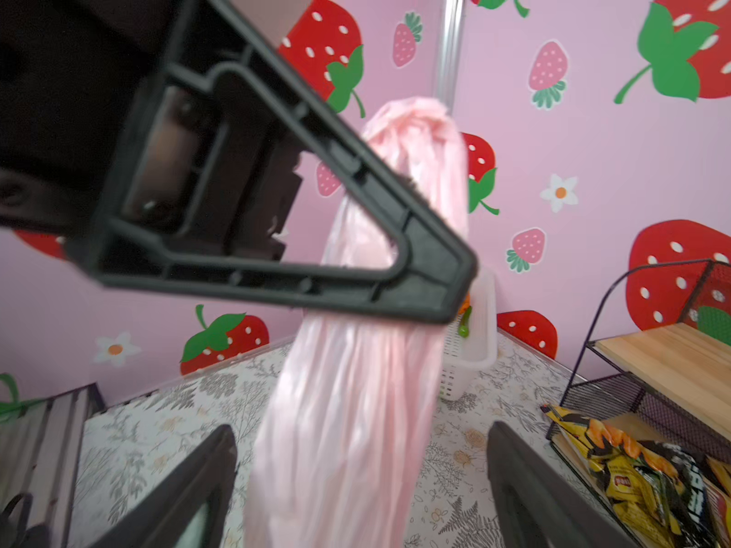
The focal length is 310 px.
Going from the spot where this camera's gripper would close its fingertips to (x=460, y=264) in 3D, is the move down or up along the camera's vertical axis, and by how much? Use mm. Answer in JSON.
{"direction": "up", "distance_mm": 50}

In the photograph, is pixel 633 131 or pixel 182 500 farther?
pixel 633 131

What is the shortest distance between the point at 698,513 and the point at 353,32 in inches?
28.95

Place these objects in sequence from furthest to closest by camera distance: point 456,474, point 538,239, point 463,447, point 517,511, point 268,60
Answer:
1. point 538,239
2. point 463,447
3. point 456,474
4. point 517,511
5. point 268,60

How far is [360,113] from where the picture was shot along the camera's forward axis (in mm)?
600

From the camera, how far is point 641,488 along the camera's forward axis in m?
0.325

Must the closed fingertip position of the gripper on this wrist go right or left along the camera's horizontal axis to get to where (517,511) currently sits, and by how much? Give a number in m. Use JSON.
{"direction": "right", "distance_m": 0.042}

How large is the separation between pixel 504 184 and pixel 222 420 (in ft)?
2.128

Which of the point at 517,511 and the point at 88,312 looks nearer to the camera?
the point at 517,511

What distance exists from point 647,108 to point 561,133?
0.372ft

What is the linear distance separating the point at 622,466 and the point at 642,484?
19mm

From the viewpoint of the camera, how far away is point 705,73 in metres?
0.387

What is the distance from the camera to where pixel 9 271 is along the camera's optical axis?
395mm

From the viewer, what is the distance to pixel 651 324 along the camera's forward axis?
0.482 meters

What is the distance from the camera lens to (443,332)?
67 millimetres

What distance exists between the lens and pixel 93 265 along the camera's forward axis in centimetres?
6.5

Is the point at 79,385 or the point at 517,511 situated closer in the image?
the point at 517,511

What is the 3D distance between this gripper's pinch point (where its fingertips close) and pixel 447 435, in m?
0.404

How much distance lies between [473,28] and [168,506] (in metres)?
0.797

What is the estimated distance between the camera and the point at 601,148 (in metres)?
0.490

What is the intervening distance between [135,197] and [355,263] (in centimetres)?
4.9

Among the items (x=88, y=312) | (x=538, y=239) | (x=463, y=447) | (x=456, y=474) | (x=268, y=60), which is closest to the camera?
(x=268, y=60)

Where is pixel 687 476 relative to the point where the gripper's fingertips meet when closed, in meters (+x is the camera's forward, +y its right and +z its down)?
(0.204, 0.309, 0.132)

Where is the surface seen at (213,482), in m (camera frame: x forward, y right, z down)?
(0.081, -0.040, 0.051)

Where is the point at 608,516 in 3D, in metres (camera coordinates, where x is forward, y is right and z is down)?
(0.358, 0.276, 0.258)

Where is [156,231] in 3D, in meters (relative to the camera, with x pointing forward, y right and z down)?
(0.068, -0.047, -0.009)

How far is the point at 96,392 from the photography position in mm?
500
